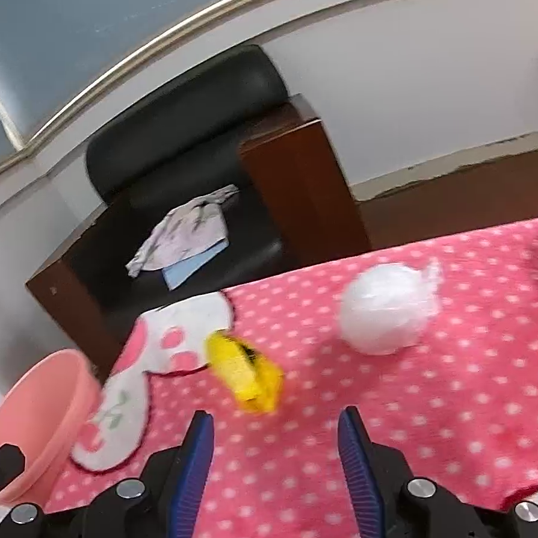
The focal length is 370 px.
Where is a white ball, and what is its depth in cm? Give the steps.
Location: (388, 305)
Endpoints: (387, 263), (390, 353)
Apparent span = sqrt((390 - 387)^2 + (353 - 263)^2) = 90 px
Real span: about 5.6 cm
Distance = focal length * real span / apparent span = 370 * 5.6 / 90 = 23.0 cm
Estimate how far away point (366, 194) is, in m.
1.486
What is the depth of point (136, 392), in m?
0.342
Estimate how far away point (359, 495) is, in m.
0.089
